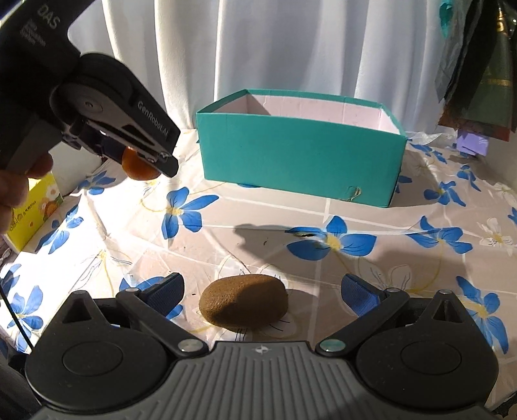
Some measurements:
* **real length of the kiwi (cm):** 7
